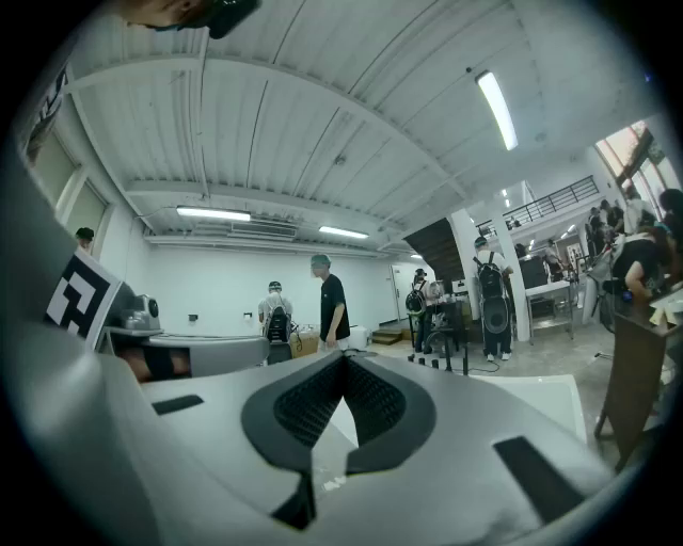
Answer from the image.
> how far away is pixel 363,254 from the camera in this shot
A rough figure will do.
about 4.6 m
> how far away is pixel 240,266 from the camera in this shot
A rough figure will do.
about 3.2 m
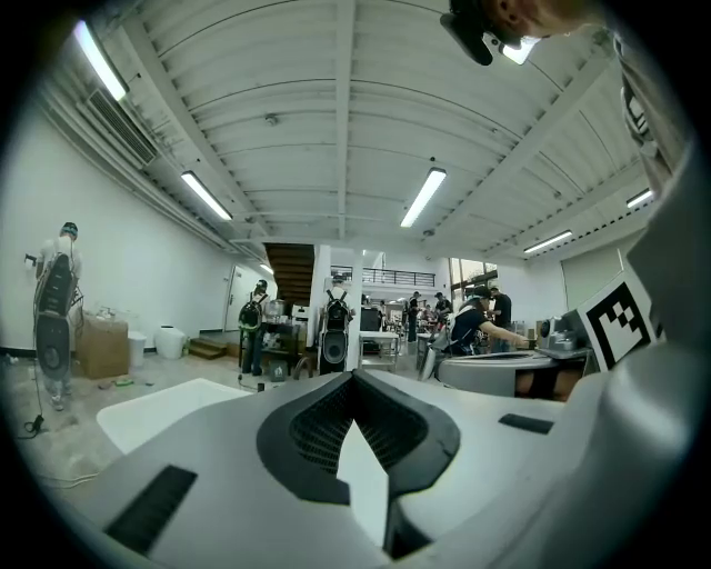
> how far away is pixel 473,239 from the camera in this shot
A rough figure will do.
about 3.4 m
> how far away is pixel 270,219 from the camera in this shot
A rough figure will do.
about 3.1 m
